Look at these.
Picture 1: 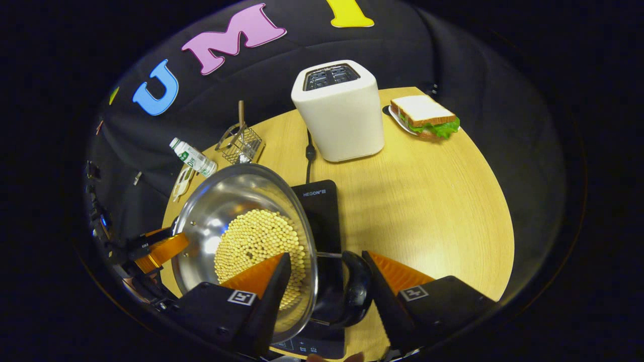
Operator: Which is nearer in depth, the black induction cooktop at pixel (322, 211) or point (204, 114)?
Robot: It looks like the black induction cooktop at pixel (322, 211) is nearer.
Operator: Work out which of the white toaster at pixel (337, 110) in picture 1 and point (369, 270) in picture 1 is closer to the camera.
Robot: Point (369, 270) in picture 1 is in front.
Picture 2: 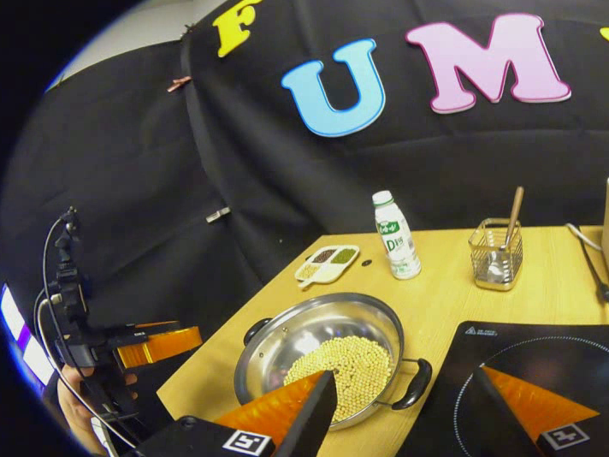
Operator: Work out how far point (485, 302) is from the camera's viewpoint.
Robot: Around 385 mm.
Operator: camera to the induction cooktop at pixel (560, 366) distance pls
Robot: 163 mm, roughly.
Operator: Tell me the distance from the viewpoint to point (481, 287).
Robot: About 425 mm from the camera.
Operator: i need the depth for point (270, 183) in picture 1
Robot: The camera is 185 mm from point (270, 183) in picture 1.
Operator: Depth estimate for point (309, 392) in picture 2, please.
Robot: 113 mm.
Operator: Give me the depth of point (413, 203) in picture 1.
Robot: Looks like 229 mm.
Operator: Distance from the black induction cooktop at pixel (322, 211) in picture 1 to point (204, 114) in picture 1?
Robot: approx 745 mm
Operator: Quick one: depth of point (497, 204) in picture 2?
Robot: About 638 mm from the camera.
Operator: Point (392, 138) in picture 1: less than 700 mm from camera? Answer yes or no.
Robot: yes
